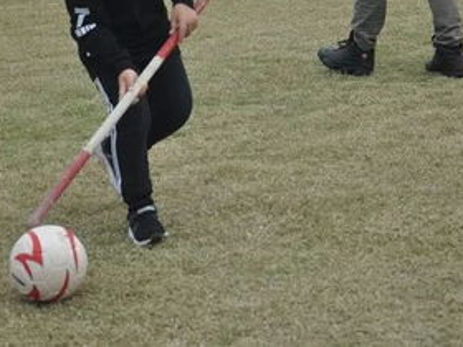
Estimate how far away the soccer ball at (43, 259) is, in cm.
364.6
